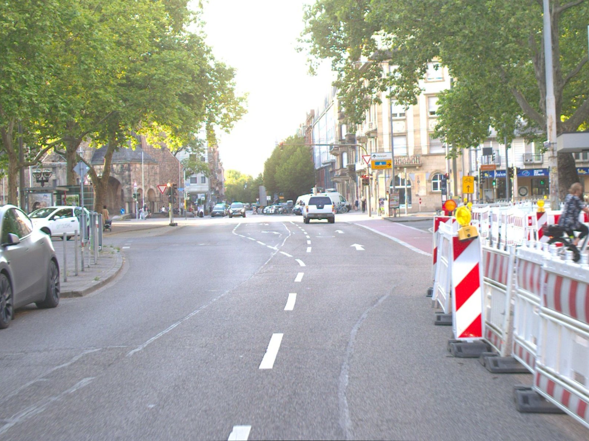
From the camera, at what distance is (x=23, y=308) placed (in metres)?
16.4

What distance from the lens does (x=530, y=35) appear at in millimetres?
40054

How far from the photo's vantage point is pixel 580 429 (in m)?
8.26

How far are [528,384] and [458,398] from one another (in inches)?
41.2

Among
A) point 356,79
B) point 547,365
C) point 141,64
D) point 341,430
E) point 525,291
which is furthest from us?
point 141,64

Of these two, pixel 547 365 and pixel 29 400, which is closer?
pixel 547 365

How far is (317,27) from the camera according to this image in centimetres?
5186

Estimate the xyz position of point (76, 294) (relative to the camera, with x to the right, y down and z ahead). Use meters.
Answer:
(-3.61, 1.22, 20.89)

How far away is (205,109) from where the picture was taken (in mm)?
79898

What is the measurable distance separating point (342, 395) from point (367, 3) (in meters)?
38.4

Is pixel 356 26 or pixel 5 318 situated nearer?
pixel 5 318

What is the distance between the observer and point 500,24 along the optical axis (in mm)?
41193

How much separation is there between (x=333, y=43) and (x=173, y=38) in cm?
2931

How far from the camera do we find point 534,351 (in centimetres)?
1069

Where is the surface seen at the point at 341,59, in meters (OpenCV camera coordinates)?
(1.90, -6.54, 51.42)

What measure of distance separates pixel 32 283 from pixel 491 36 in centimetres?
2712

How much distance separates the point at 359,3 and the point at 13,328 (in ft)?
112

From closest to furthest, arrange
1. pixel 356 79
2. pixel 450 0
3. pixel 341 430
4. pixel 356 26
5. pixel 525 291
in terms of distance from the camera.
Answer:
pixel 341 430
pixel 525 291
pixel 450 0
pixel 356 26
pixel 356 79

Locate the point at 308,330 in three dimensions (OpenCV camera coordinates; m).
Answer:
(0.17, 1.31, 15.06)

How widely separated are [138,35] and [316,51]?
27139mm

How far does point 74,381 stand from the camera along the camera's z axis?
11082 mm

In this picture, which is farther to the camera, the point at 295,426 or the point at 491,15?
the point at 491,15

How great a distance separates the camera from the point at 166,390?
1049 centimetres
